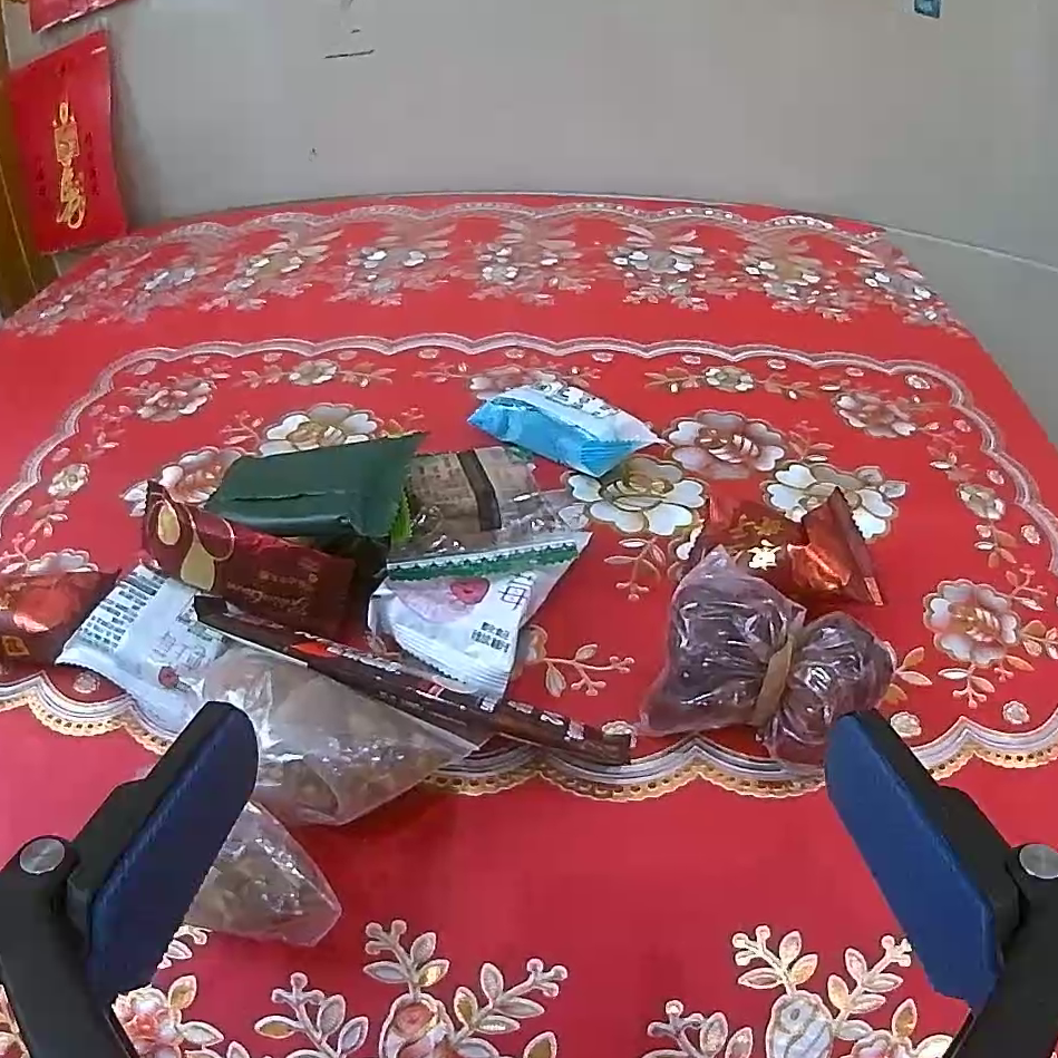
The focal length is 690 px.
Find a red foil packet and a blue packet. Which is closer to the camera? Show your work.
Red foil packet: at (272, 578), depth ~ 22.6 cm
Blue packet: at (557, 421), depth ~ 29.8 cm
Compare the depths: 22.6 < 29.8
Closer to the camera: red foil packet
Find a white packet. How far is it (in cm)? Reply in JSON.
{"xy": [143, 638], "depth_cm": 21.0}
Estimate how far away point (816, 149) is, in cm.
57.0
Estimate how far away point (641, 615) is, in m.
0.251
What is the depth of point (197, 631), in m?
0.219
